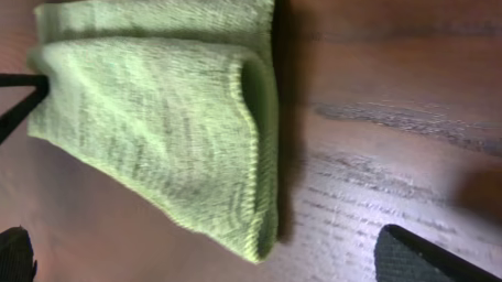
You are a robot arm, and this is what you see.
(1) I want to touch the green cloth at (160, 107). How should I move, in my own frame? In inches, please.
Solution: 0.8 in to the left, then 0.0 in up, then 4.0 in forward
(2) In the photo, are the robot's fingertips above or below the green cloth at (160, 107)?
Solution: below
